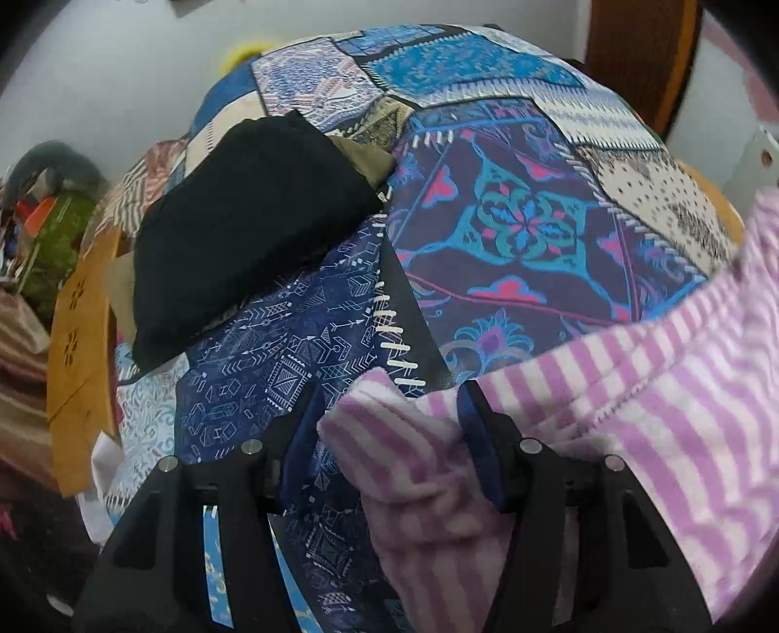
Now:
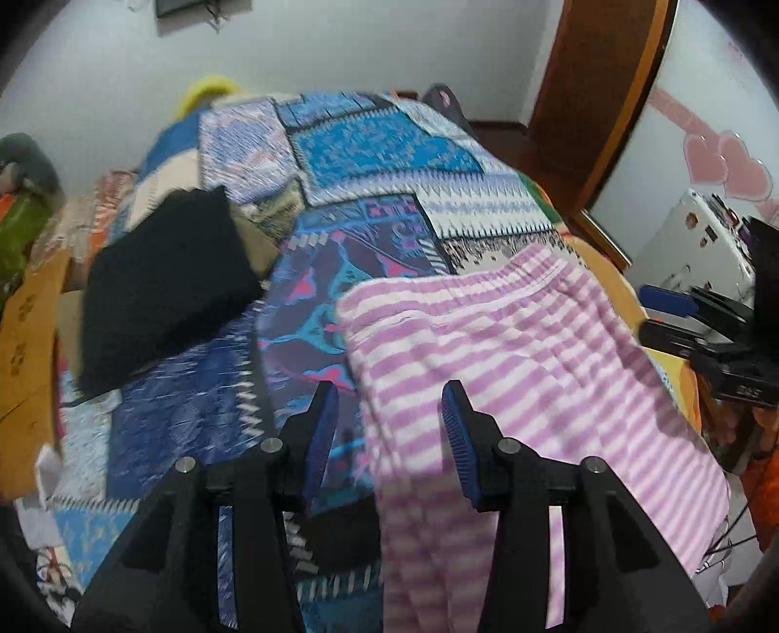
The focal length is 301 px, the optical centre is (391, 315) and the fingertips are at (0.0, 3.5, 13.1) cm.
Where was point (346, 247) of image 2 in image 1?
[480, 145]
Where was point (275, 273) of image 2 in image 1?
[397, 178]
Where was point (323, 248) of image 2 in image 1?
[452, 146]
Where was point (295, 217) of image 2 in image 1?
[405, 121]
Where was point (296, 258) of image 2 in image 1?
[424, 157]
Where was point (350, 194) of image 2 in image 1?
[465, 95]
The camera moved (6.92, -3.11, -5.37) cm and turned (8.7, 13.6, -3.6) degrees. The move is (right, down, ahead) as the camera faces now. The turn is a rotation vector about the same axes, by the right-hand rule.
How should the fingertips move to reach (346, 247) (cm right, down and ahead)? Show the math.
In image 1: (480, 145)
Lens distortion: too large to triangulate
Estimated depth ~ 28.4 cm
Right of the camera ~ -4.3 cm
Down from the camera ~ -6.6 cm
Offset = (right, down, depth) - fingertips = (-4.3, -6.6, 28.4) - (0.0, 3.5, 13.1) = (-4.3, -10.1, 15.3) cm
Between the fingers? no
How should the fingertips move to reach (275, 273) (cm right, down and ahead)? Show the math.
In image 1: (397, 178)
Lens distortion: too large to triangulate
Estimated depth ~ 25.7 cm
Right of the camera ~ -10.5 cm
Down from the camera ~ -3.8 cm
Offset = (right, down, depth) - fingertips = (-10.5, -3.8, 25.7) - (0.0, 3.5, 13.1) = (-10.5, -7.3, 12.6) cm
Between the fingers? no
